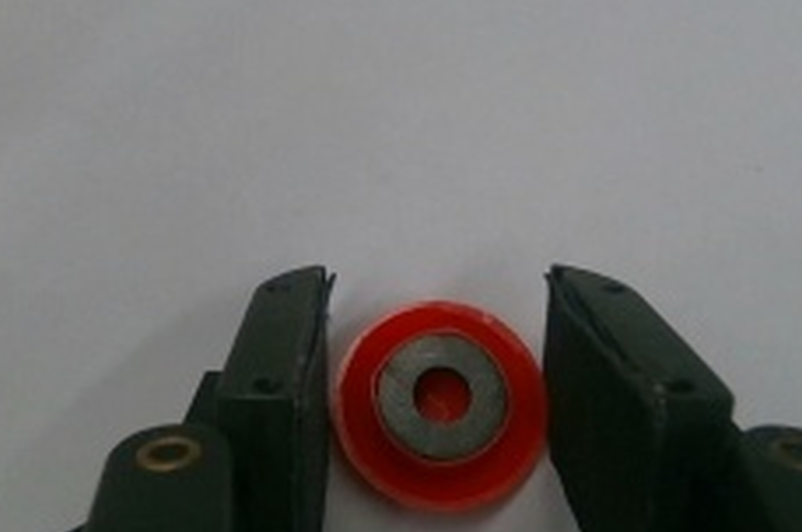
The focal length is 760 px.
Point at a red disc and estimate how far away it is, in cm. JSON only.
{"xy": [432, 484], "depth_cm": 10.4}
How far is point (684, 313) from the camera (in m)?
0.12
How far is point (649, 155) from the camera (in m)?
0.13
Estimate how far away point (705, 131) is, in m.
0.13
